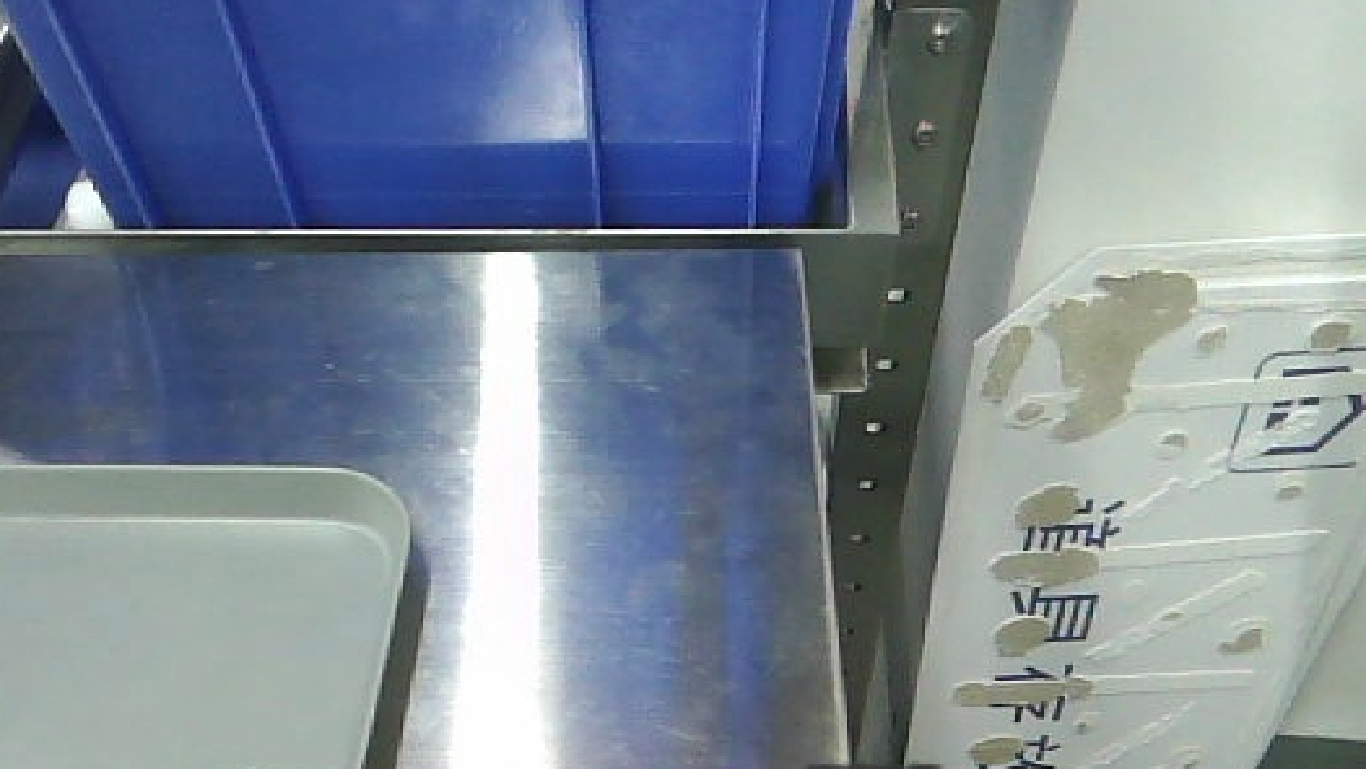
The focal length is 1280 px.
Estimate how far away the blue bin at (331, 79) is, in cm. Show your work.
True size ≈ 31.0 cm
Edges: (40, 79), (842, 79)
Size in the image = 842 - 40 = 802 px
Distance from the camera = focal length * true size / size in the image = 1280 * 31.0 / 802 = 49.5 cm
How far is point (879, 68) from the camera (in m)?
0.626
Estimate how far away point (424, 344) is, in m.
0.477
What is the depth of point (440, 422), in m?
0.446
